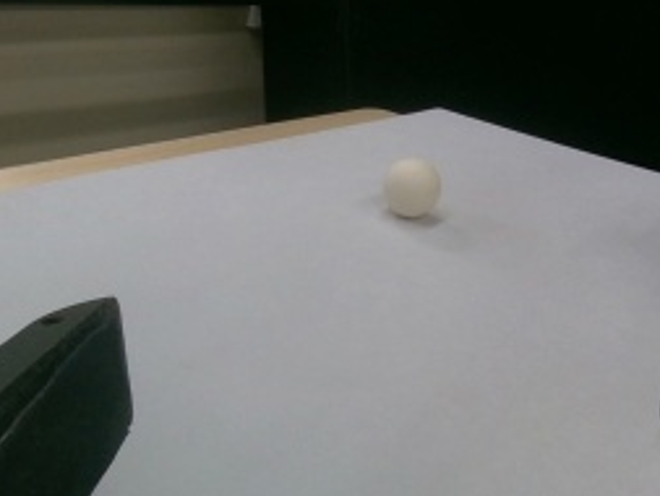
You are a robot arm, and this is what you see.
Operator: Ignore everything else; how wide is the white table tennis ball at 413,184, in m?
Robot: Looks like 0.036m.
